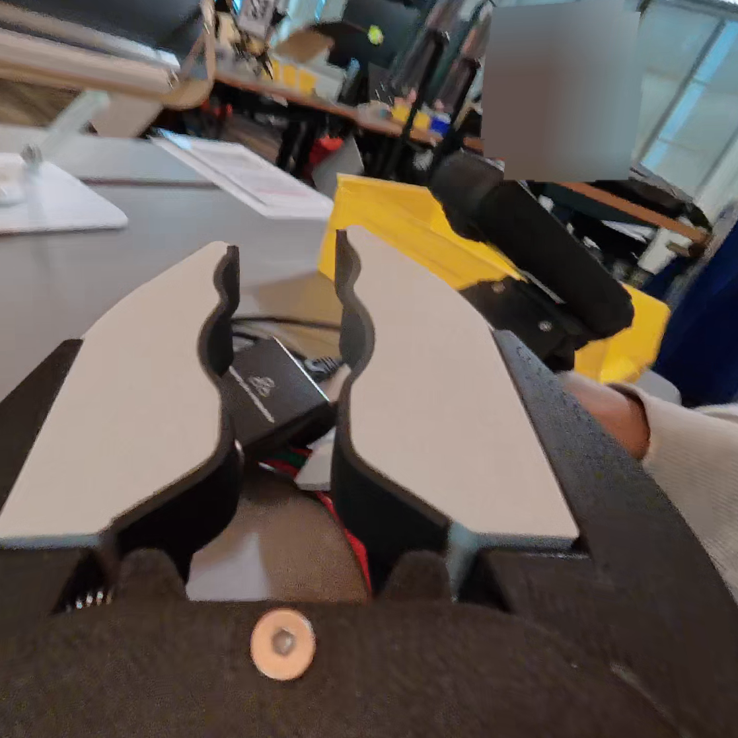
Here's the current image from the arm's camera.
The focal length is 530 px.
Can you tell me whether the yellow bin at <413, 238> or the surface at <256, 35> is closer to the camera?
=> yellow bin at <413, 238>
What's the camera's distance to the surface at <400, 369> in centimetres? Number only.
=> 8.9
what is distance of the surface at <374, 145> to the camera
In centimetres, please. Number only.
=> 385.2
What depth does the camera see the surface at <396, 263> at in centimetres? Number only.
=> 11.4
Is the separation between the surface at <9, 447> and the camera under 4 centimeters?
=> no
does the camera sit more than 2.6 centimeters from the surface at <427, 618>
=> yes
